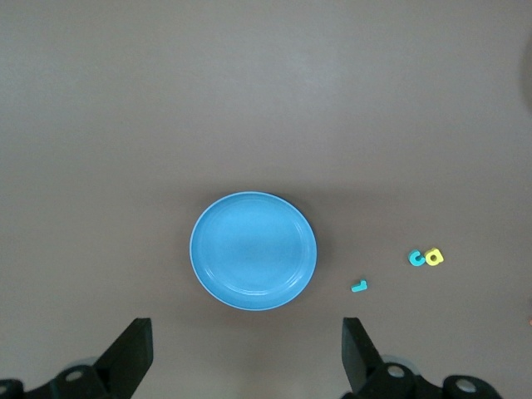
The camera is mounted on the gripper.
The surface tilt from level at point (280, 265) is 3°.
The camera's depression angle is 77°.
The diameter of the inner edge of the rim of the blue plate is 186 mm.
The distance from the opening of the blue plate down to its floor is 21 mm.
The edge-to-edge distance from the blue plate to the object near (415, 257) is 146 mm.
